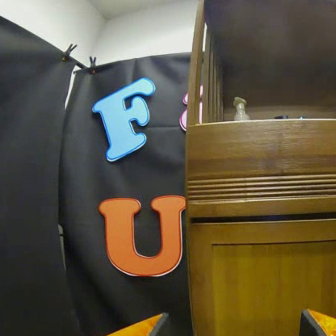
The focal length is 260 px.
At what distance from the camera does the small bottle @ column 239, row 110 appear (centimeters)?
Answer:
68.2 centimeters.
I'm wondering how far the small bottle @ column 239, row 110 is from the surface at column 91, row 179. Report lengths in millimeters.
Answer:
537 millimeters.
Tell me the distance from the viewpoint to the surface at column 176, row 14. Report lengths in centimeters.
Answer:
153.0 centimeters.
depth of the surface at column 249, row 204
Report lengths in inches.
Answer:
12.1 inches.
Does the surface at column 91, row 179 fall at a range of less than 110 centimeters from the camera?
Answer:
Yes.
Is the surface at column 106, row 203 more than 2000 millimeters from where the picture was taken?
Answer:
No.
